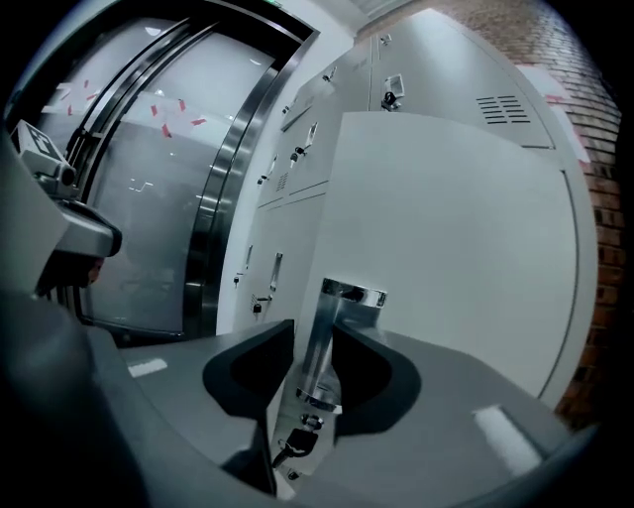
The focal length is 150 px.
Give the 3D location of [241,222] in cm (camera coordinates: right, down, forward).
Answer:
(-35.8, -12.7, 66.1)

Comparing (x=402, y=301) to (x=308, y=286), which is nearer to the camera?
(x=402, y=301)

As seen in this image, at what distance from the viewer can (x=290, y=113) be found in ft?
2.083

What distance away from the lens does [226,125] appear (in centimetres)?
70.4

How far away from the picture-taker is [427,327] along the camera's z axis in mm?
130

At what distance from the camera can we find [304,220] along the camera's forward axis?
350 mm

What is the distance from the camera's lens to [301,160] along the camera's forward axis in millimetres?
433

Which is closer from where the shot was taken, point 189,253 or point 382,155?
point 382,155

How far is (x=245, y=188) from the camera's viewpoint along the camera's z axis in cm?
65.6

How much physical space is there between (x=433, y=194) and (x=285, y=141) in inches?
27.46

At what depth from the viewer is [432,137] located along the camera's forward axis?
15.2 cm

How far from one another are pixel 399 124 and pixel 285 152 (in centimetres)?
49.8

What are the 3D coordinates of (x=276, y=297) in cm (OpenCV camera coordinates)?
(-10.5, 12.6, 37.8)

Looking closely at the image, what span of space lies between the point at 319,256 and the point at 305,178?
23.7 centimetres

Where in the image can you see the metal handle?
(319,357)

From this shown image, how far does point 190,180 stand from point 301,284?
0.882 metres

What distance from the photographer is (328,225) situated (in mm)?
284

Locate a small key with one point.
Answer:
(297,437)
